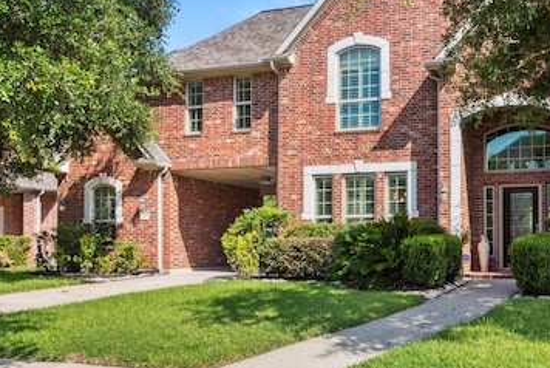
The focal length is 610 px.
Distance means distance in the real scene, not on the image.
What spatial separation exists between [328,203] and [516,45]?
27.2 ft

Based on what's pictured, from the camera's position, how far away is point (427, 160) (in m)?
15.4

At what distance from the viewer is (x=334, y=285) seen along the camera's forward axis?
1328 cm

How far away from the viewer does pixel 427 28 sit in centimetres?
1579

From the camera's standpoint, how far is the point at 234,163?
1865 cm

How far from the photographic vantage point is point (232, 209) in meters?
22.7

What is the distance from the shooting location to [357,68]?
1672 cm

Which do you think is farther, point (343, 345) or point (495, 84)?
point (495, 84)

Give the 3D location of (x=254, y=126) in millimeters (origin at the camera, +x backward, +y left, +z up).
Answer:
(-18511, 568, 1674)

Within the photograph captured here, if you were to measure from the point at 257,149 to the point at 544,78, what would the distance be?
31.5 feet

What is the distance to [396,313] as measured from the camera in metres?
9.73

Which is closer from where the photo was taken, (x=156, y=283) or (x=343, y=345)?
(x=343, y=345)

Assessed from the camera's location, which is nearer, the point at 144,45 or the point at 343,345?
the point at 343,345

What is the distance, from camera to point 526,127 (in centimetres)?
1531

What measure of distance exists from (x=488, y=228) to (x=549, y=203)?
166 cm

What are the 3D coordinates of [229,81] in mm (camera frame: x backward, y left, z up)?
(-18968, 1297, 3020)

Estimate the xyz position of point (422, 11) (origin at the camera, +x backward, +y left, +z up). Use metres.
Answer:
(-15.95, -3.83, 4.44)

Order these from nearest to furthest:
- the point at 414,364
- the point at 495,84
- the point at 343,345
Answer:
the point at 414,364
the point at 343,345
the point at 495,84

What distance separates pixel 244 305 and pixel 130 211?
10.2m

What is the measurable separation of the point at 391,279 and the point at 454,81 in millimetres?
4926

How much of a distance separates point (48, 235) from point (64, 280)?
297 centimetres

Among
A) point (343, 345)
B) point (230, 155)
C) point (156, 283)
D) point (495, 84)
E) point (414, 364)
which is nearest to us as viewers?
point (414, 364)

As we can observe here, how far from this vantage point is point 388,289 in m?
12.4
